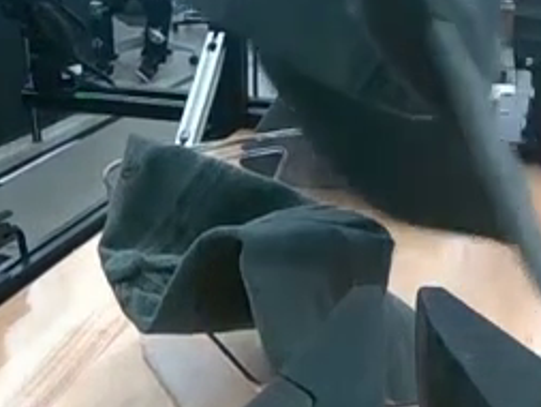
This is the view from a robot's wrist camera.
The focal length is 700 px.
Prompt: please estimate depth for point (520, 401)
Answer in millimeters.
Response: Around 67 mm.

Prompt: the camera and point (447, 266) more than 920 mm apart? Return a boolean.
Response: false

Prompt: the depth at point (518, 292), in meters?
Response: Depth: 0.49 m.

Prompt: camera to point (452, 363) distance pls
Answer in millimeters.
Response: Estimated at 81 mm.

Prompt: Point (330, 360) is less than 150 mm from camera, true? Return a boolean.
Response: true

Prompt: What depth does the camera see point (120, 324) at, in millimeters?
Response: Estimated at 436 mm.

